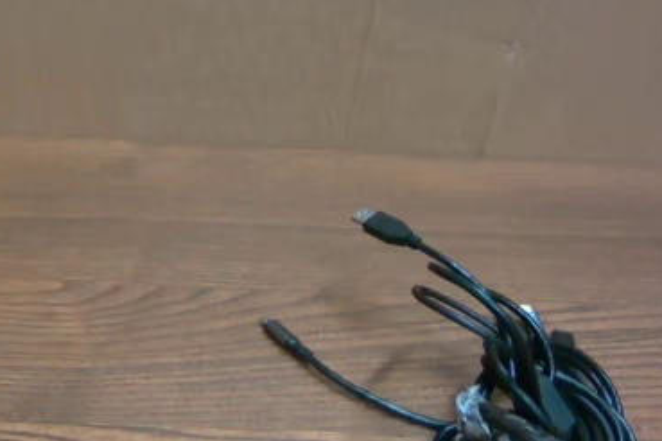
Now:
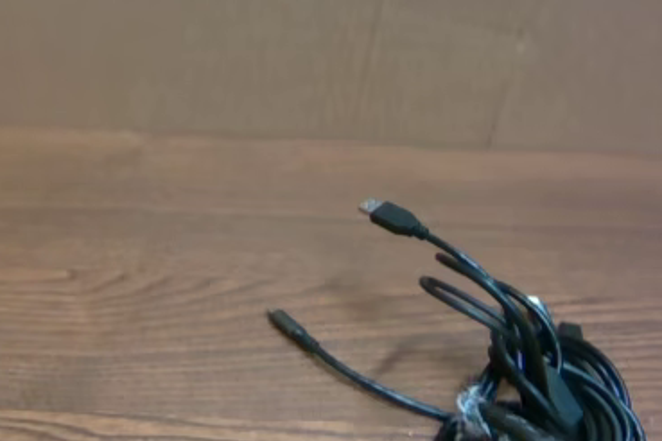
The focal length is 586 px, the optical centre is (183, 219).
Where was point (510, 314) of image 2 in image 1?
[502, 323]
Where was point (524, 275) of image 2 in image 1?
[517, 283]
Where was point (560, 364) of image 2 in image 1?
[553, 373]
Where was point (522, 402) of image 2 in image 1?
[516, 410]
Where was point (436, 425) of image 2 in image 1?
[430, 435]
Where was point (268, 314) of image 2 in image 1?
[261, 324]
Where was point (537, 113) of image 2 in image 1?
[528, 122]
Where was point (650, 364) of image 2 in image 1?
[642, 372]
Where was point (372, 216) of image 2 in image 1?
[364, 225]
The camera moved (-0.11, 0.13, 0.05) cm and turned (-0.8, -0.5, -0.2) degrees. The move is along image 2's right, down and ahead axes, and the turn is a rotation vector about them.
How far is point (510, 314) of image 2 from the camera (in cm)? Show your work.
In image 1: (502, 323)
Lens distortion: small
With the camera's turn undone = (502, 323) rotated by (0.8, 0.5, 0.2) degrees = (508, 316)
Disparity in x = 508 − 510 = -2 px, too small to triangulate
Depth by eye ≈ 30.2 cm
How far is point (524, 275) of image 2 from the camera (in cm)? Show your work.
In image 1: (517, 283)
Lens distortion: small
With the camera's turn undone = (517, 283) rotated by (0.8, 0.5, 0.2) degrees = (523, 276)
Disparity in x = 523 − 524 = -1 px, too small to triangulate
Depth by eye ≈ 42.1 cm
